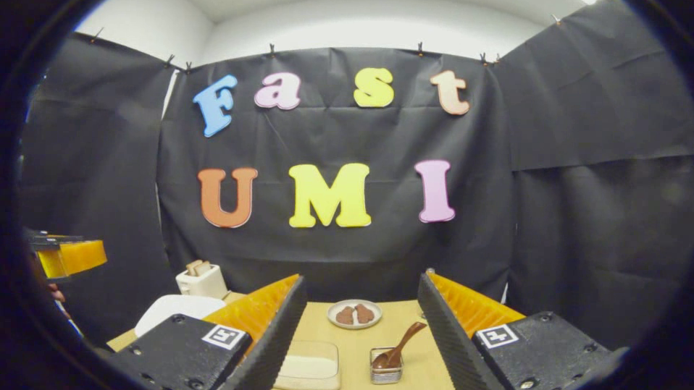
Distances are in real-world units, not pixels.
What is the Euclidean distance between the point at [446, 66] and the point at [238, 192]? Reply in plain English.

The straight-line distance between the point at [446, 66] and the point at [238, 192] is 136.2 cm.

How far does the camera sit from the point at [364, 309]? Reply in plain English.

The distance from the camera to the point at [364, 309] is 76.8 cm.

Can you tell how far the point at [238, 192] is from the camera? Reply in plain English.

The scene depth at the point at [238, 192] is 98.4 cm.

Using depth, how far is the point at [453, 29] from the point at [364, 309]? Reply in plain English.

The point at [453, 29] and the point at [364, 309] sit about 201.9 cm from each other.

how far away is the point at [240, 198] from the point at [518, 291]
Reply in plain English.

A string stretched from the point at [518, 291] to the point at [240, 198] would measure 141.9 cm.

